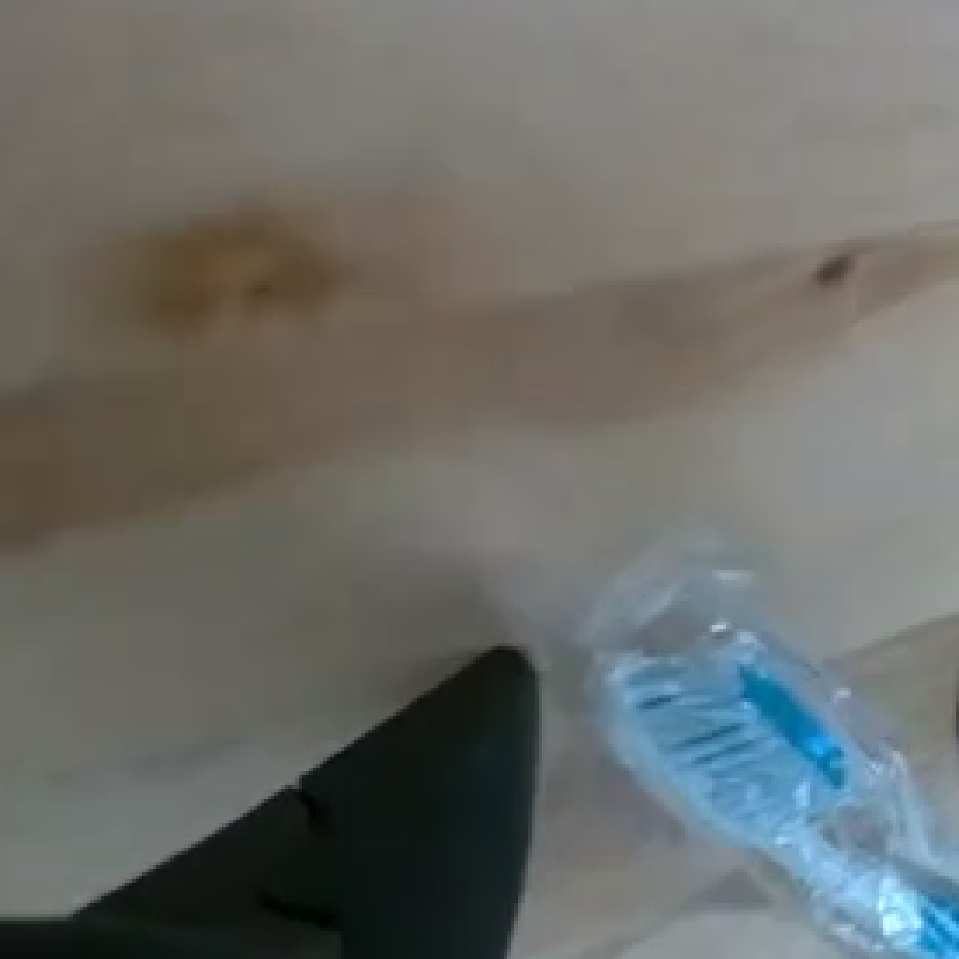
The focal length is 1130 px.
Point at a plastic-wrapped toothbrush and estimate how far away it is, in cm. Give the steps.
Location: (741, 738)
Endpoints: (764, 876), (902, 754)
Apparent size = √((902 − 764)² + (876 − 754)²) = 184 px
Real size ≈ 2.1 cm
Distance from the camera = focal length × real size / apparent size = 1130 × 2.1 / 184 = 12.9 cm
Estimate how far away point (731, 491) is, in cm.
10.6
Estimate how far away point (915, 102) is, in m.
0.10
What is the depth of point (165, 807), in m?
0.09
